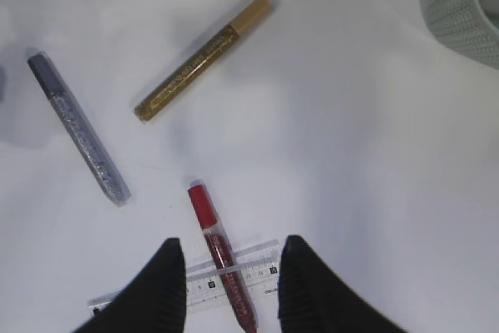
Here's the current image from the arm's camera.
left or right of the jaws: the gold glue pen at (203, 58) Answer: left
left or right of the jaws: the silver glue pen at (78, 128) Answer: left
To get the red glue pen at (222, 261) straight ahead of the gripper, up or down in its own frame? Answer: down
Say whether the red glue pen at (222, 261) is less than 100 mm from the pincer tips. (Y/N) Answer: N
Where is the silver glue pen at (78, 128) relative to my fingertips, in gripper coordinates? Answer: 113 mm to the left, 34 mm down and 202 mm forward
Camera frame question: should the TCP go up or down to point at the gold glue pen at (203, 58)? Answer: up
